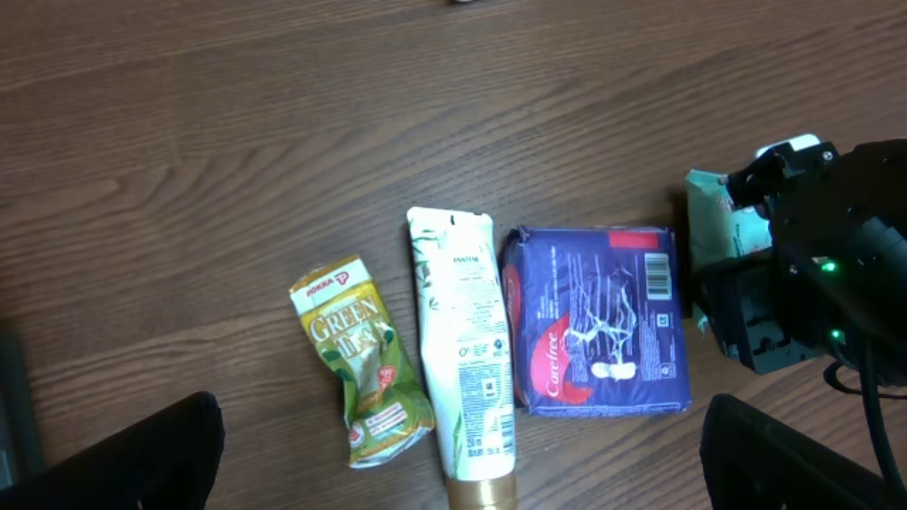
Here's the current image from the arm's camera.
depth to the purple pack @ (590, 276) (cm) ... 31.3
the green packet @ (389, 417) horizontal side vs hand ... left
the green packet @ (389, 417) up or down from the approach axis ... down
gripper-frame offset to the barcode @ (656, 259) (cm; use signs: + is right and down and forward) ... (+14.1, +7.1, +21.7)
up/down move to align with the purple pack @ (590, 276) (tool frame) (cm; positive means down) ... +7.8
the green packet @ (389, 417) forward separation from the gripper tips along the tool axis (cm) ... 13.7
